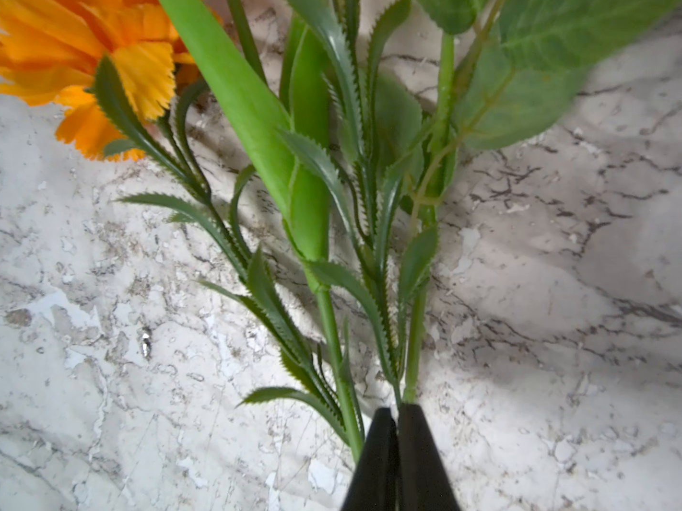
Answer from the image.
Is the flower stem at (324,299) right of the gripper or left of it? Looks like left.
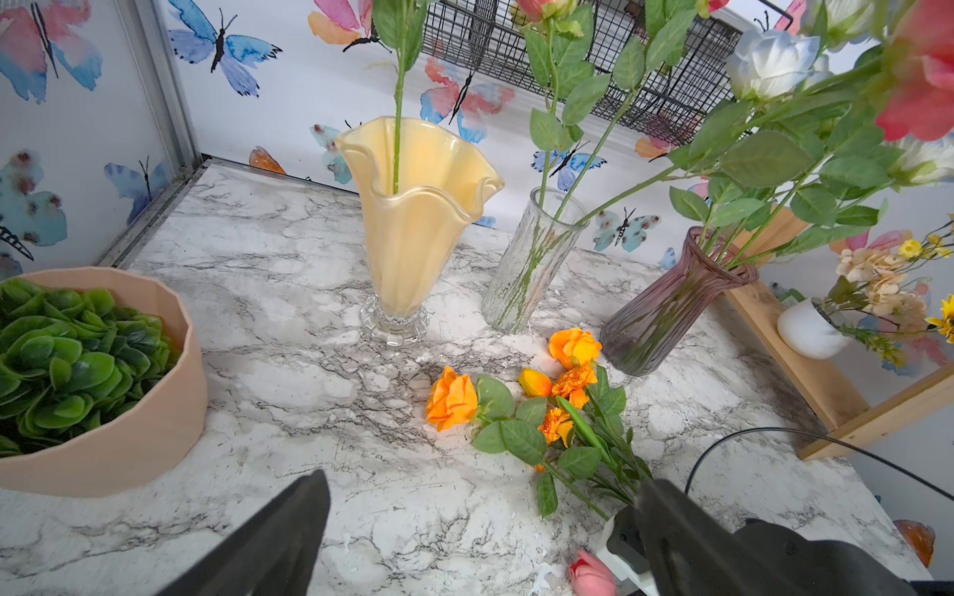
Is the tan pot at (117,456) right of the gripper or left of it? Looks like left.
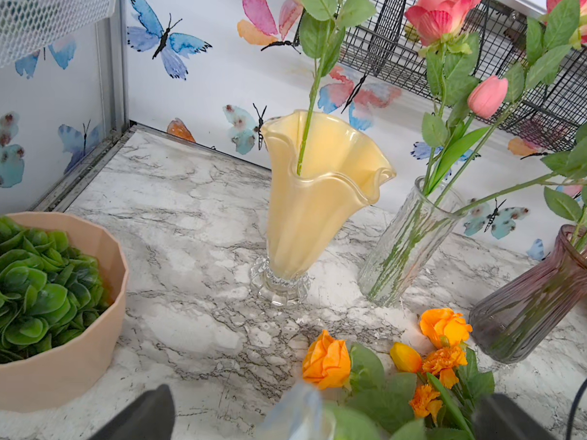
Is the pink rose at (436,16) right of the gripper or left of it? Looks like right.
